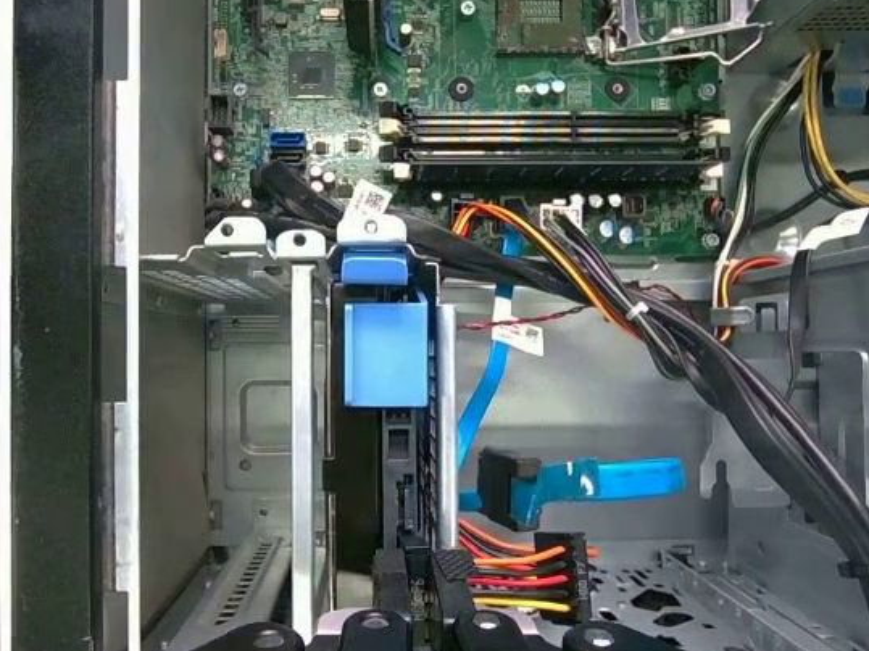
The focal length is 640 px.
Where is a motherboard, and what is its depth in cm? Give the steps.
Position in the image: (437, 73)
Opposite edges: (210, 89), (718, 101)
Span in the image = sqrt((718 - 210)**2 + (101 - 89)**2) = 508 px
Actual span ~ 24.2 cm
Distance = focal length * actual span / span in the image = 640 * 24.2 / 508 = 30.5 cm
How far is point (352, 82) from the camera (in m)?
0.302
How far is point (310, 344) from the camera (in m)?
0.164
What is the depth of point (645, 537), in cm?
31.7
